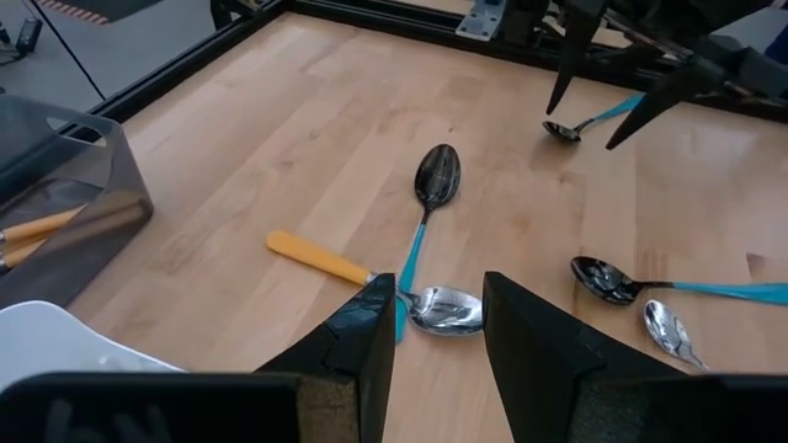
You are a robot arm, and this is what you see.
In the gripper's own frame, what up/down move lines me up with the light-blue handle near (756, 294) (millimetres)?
Down 107 millimetres
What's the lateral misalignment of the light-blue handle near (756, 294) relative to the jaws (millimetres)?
Right 280 millimetres
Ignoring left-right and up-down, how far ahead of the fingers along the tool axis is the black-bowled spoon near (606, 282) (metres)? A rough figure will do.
Roughly 0.17 metres
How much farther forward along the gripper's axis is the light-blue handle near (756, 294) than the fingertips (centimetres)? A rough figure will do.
Roughly 19 centimetres
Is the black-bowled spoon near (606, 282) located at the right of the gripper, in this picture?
Yes
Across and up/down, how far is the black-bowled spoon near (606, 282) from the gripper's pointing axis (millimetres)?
Right 149 millimetres / down 89 millimetres
